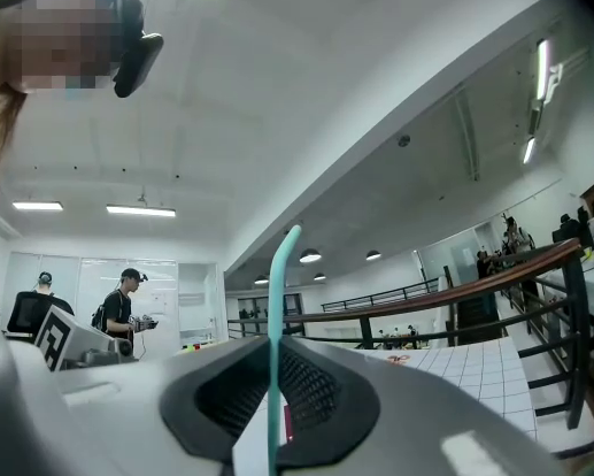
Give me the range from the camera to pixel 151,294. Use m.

2.669 metres

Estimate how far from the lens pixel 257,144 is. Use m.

2.770 metres

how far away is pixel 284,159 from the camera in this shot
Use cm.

212.6 centimetres

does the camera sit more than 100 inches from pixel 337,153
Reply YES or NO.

NO

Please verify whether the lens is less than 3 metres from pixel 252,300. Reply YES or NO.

NO

